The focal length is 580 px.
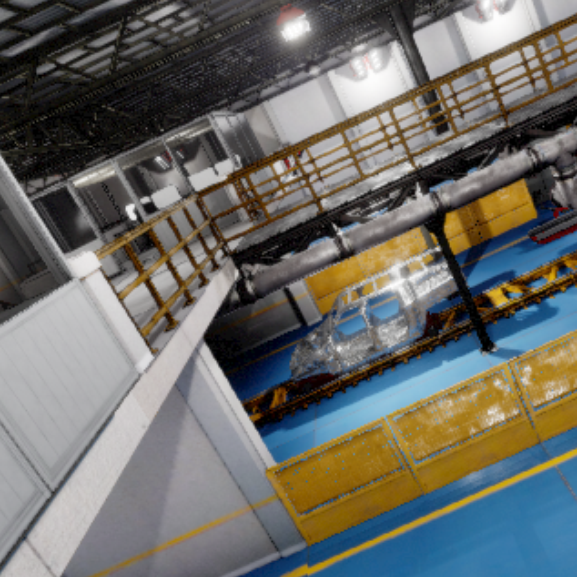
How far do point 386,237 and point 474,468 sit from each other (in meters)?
4.43

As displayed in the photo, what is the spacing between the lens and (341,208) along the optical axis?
37.2 ft

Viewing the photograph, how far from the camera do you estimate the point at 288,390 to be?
1523cm

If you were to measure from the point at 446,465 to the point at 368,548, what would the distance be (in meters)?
1.68

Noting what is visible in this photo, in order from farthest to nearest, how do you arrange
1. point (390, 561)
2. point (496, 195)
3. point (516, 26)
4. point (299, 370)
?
point (516, 26) > point (496, 195) > point (299, 370) > point (390, 561)

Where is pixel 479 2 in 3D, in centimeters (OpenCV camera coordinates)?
(1082, -1612, 3096)

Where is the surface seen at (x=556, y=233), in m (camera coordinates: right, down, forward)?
(7.68, -1.56, 15.56)

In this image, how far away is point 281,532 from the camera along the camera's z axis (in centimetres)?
935

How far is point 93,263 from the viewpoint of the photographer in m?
6.67

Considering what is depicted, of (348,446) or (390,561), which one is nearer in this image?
(390,561)

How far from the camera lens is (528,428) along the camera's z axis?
858cm

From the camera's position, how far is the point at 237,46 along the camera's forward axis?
67.4 ft

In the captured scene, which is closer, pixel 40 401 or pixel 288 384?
pixel 40 401

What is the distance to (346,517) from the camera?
9.24 m

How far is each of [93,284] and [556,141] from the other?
27.2ft

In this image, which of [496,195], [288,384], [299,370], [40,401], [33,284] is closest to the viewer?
[40,401]

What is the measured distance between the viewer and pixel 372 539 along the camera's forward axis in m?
8.74

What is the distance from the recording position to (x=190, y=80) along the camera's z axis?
23565 millimetres

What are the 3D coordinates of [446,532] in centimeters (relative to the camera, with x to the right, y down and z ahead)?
(227, 344, 804)

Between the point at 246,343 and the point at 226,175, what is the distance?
22.2ft

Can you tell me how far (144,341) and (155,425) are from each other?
2.33m

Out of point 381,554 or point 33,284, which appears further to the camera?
point 381,554

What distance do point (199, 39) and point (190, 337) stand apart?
6489mm
